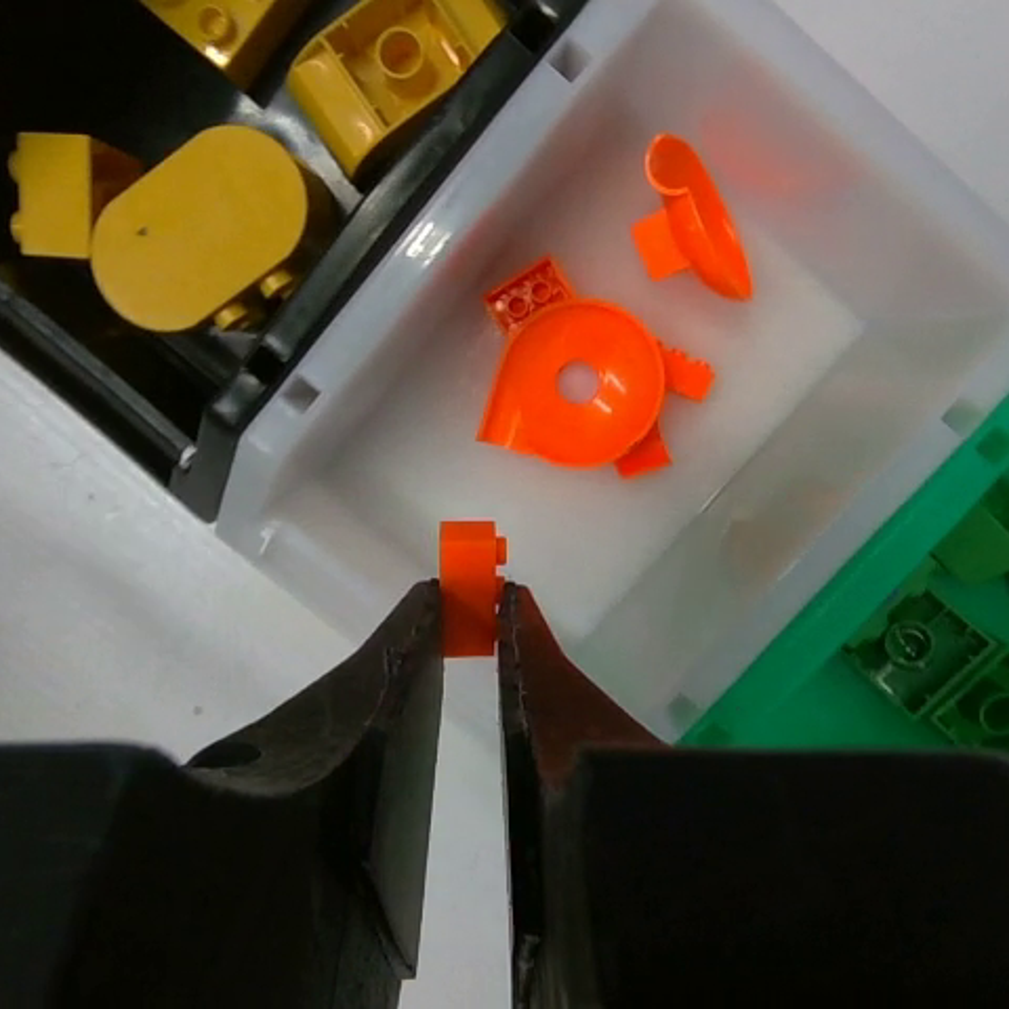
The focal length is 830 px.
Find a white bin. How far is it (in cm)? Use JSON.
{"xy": [900, 310], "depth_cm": 21.8}
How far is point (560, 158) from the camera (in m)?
0.209
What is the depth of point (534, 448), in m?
0.239
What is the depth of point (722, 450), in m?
0.255
